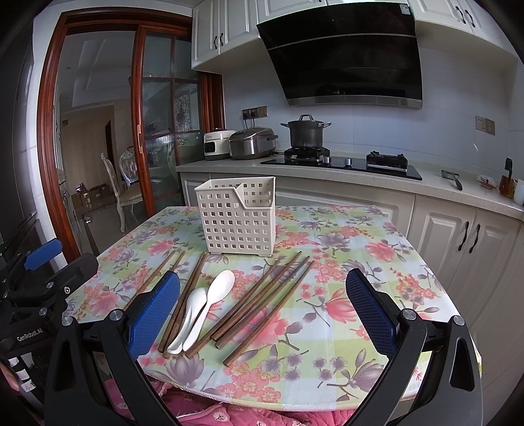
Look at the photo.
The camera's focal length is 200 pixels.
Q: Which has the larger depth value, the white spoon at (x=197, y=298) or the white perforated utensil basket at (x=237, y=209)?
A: white perforated utensil basket
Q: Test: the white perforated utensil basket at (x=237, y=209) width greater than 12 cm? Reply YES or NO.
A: YES
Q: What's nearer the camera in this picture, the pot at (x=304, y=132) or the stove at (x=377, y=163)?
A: stove
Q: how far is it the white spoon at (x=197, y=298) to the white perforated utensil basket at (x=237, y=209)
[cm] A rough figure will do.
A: 18
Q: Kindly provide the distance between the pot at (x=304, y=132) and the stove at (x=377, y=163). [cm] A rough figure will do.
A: 42
